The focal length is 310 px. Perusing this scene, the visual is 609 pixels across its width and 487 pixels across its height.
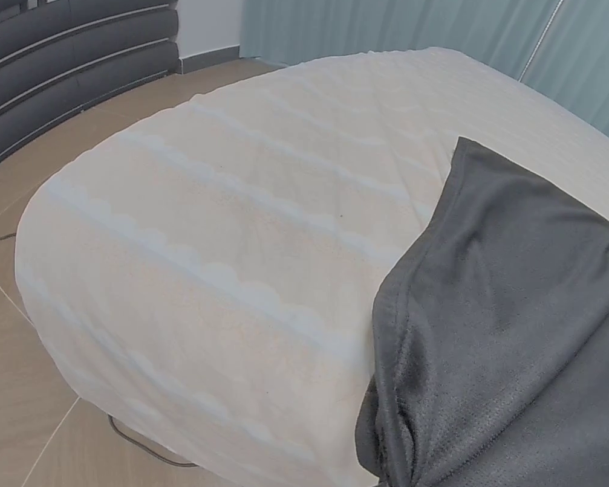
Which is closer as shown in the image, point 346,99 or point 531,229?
point 531,229

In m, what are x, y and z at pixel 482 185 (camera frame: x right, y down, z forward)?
(0.167, -0.065, 0.279)

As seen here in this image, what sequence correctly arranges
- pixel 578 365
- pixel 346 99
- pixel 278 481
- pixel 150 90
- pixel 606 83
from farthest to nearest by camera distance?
pixel 150 90
pixel 606 83
pixel 346 99
pixel 278 481
pixel 578 365

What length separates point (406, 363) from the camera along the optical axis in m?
0.138

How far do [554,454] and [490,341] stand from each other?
0.077 m

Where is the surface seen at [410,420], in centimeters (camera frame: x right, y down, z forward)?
(4.3, 7.4, 11.3)

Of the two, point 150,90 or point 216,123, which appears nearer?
point 216,123

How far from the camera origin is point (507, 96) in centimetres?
73.5

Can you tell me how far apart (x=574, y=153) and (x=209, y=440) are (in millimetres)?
795

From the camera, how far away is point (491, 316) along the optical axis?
0.564ft

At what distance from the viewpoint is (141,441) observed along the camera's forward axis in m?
0.493

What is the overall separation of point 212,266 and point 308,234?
6.6 cm

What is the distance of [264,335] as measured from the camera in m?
0.168

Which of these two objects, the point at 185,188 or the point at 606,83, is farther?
the point at 606,83

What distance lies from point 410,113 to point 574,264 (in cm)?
30.5

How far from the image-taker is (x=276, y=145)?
30.8cm

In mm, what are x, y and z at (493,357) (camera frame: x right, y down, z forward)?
(106, 62, 148)

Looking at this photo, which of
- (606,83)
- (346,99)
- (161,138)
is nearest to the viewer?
(161,138)

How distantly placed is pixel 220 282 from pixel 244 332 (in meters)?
0.034

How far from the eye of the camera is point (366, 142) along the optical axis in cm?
34.1

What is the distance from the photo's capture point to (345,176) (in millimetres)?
283

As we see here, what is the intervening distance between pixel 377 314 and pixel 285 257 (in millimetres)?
70

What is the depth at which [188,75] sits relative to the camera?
73.51 inches
